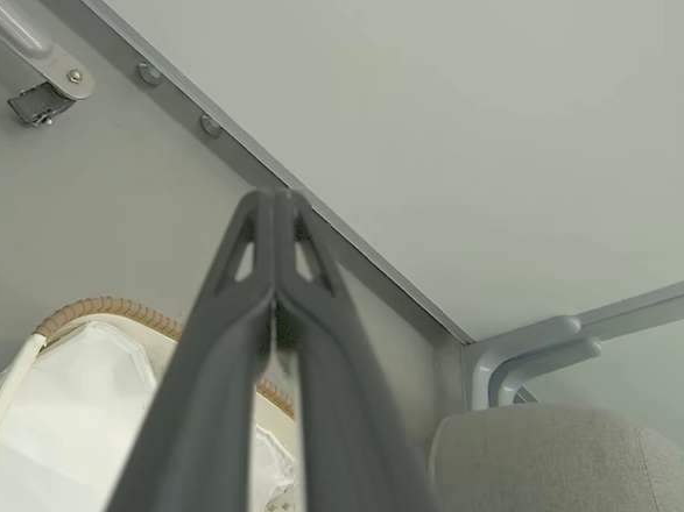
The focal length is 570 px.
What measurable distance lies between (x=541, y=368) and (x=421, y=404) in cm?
20.7

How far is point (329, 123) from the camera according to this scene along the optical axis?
679 millimetres

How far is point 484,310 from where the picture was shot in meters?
0.914

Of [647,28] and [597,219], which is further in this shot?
[597,219]

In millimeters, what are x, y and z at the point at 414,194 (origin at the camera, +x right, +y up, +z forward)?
(93, 81, 753)

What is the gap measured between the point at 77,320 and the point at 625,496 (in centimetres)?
50.0

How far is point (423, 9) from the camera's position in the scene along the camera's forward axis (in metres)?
0.563

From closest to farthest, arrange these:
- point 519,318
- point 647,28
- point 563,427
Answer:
point 647,28
point 563,427
point 519,318

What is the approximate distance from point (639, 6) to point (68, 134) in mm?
589

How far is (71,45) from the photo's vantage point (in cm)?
62.5

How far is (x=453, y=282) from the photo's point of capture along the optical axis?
0.872m

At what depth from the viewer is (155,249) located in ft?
2.054

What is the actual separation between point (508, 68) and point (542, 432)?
378 millimetres

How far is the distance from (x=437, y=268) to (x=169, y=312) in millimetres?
403

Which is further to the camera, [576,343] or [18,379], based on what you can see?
[576,343]

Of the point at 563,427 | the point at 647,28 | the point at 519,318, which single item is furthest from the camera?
the point at 519,318

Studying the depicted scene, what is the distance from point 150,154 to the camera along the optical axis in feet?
2.193

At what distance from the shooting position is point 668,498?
57.9 cm

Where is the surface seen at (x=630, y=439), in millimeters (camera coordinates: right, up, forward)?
(277, -174, 616)

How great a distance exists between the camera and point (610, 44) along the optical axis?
0.577 m

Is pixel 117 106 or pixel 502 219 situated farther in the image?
pixel 502 219

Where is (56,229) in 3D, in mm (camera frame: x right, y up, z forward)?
(-282, 24, 535)

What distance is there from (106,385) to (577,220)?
590 mm
